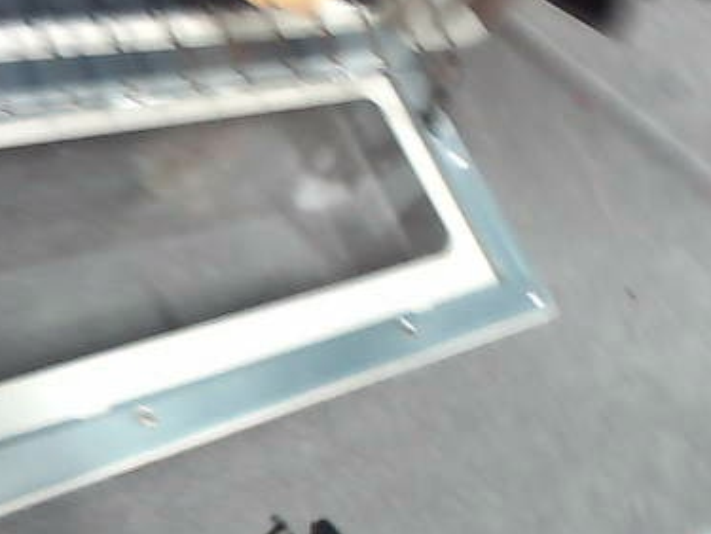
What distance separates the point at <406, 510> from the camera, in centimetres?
36.7 cm

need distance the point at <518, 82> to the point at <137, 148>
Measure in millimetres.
255 mm

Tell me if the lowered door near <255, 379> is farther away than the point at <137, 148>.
Nope

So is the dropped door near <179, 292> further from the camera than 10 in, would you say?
Yep

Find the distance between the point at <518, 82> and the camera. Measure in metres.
0.542 m

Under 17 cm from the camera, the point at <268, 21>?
Nope

